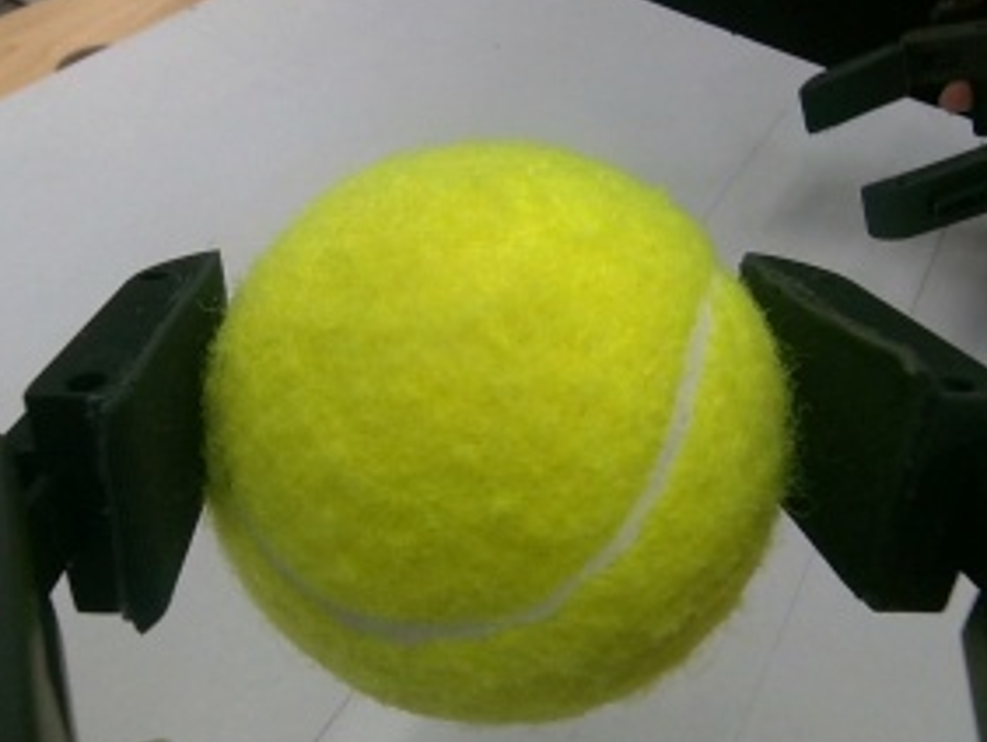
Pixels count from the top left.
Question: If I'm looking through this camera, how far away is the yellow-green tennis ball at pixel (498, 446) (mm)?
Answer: 74

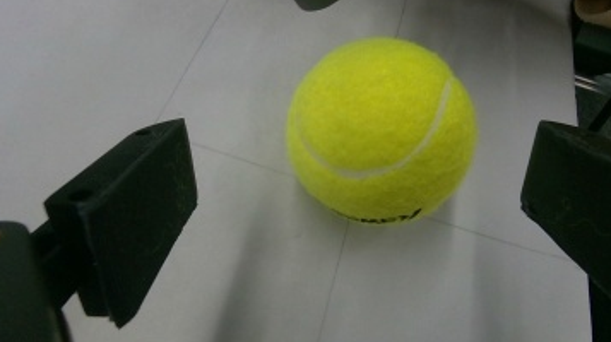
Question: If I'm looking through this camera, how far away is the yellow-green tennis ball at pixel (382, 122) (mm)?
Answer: 107

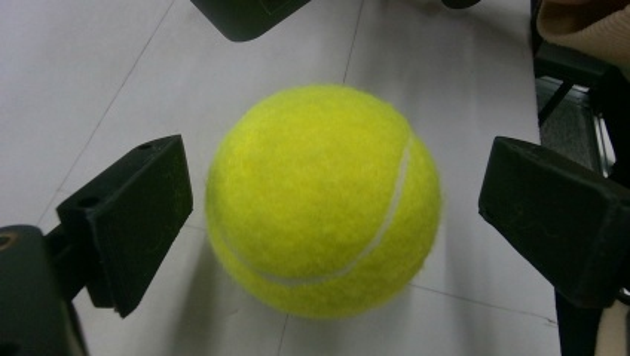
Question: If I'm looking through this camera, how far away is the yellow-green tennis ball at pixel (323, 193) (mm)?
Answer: 68

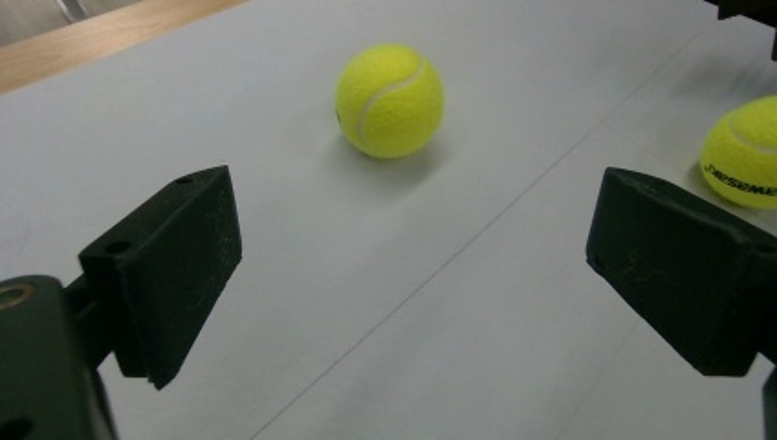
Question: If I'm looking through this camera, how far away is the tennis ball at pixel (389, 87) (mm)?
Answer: 213

